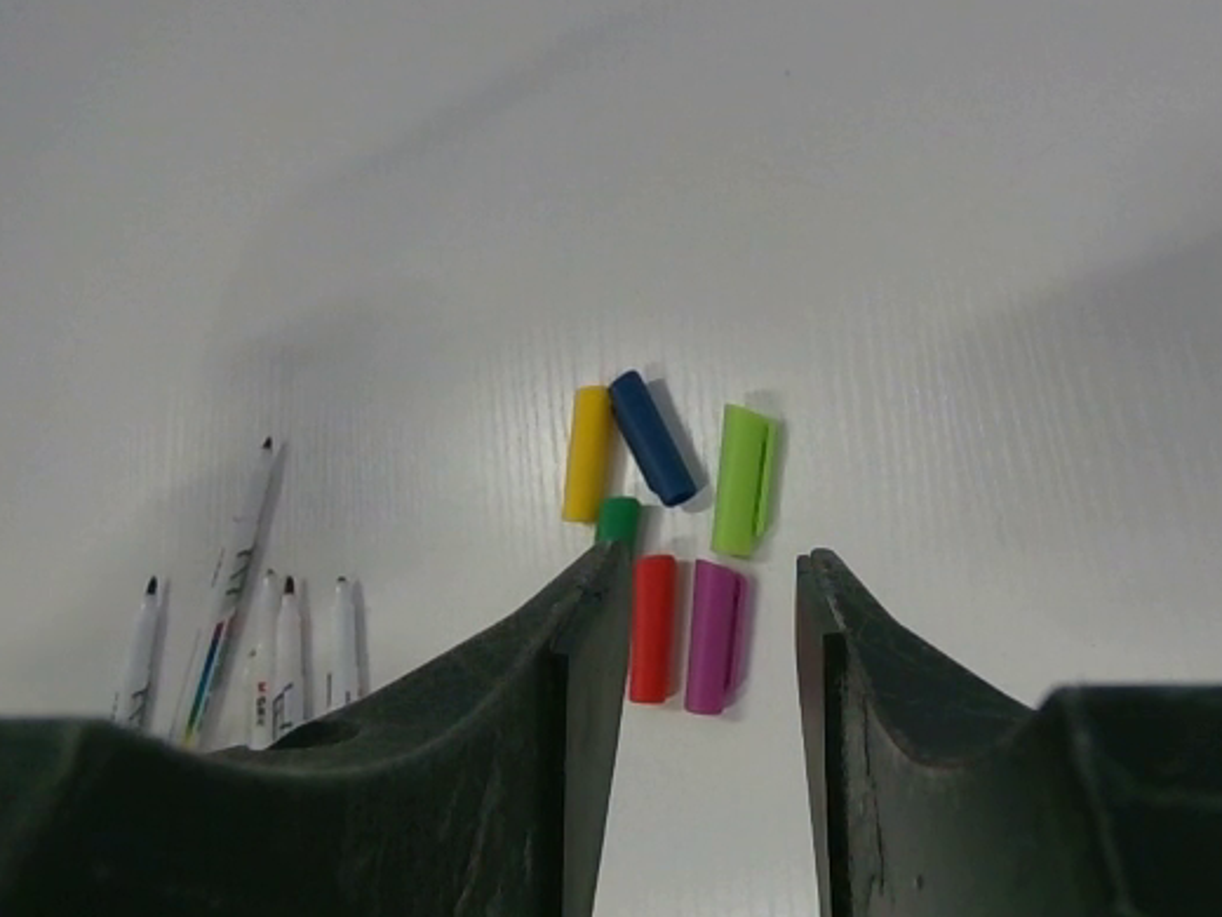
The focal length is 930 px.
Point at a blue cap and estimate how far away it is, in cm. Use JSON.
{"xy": [640, 419], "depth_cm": 27.2}
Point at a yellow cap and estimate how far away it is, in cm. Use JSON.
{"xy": [586, 473], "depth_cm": 28.0}
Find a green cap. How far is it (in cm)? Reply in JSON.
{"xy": [748, 433], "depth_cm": 25.9}
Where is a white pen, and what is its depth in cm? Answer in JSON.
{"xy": [132, 697], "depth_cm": 36.1}
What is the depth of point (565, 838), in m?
0.091
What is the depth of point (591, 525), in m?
0.285
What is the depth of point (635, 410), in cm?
27.4
